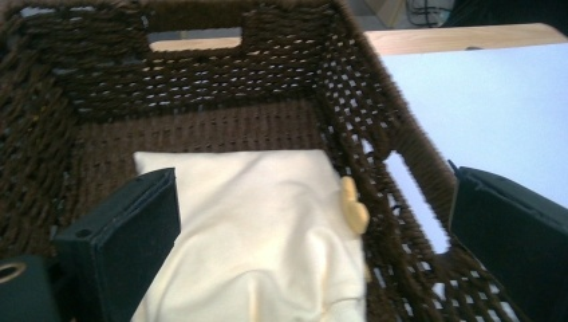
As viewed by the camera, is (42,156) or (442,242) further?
(442,242)

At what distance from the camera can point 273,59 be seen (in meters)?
0.30

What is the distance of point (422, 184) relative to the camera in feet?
0.62

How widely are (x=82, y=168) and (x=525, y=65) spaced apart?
24.86 inches

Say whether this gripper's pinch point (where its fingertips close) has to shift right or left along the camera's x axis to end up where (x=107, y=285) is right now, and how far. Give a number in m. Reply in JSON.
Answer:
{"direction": "left", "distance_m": 0.046}

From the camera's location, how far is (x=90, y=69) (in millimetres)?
251

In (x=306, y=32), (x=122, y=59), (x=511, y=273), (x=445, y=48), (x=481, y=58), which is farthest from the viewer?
(x=445, y=48)

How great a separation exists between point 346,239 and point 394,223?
0.04 metres

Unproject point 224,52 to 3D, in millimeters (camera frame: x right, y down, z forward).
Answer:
(-58, -104, 278)

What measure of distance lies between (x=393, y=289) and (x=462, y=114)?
10.43 inches

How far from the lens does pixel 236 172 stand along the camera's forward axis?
0.24 m

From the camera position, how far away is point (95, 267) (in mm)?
56

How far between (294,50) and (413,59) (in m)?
0.23

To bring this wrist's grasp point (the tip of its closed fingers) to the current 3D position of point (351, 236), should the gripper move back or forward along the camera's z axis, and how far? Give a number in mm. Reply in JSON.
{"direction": "forward", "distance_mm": 87}

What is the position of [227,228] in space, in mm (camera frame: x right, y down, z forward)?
(-41, 48, 208)

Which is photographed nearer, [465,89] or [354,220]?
[354,220]

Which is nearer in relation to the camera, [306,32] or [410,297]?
[410,297]

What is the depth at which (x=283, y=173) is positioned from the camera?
239 mm

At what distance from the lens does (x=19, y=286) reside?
51 millimetres

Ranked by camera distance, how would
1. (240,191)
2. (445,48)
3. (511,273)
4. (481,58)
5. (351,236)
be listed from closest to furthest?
(511,273)
(351,236)
(240,191)
(481,58)
(445,48)

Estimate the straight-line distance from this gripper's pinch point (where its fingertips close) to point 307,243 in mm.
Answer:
94

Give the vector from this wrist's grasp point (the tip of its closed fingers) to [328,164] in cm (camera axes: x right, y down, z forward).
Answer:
(2.9, -0.5, 14.1)

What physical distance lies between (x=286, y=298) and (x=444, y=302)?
10.3 centimetres

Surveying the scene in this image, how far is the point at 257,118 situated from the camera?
0.32 metres

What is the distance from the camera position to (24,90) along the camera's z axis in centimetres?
20.9

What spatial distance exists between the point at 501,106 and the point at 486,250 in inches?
16.38

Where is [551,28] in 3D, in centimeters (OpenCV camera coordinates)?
(55.4, -27.4, 60.1)
